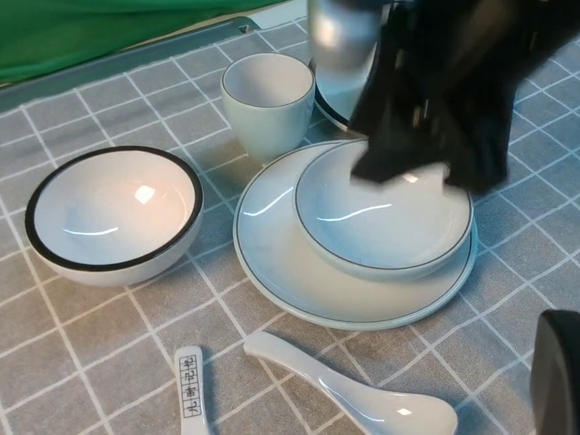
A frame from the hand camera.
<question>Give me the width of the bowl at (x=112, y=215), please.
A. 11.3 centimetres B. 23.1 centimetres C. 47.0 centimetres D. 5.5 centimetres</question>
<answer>A</answer>
